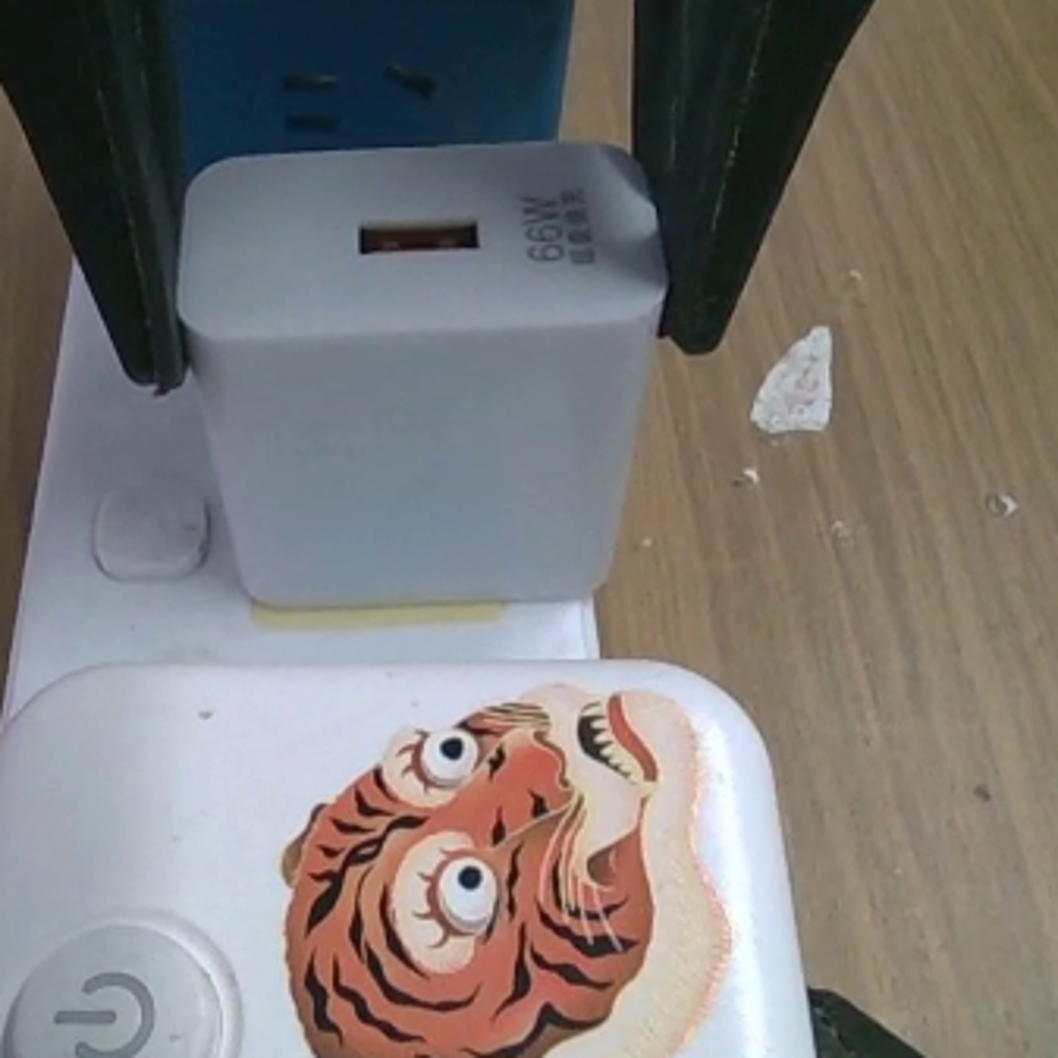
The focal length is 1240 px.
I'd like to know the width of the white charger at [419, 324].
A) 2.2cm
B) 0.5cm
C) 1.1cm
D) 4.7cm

D

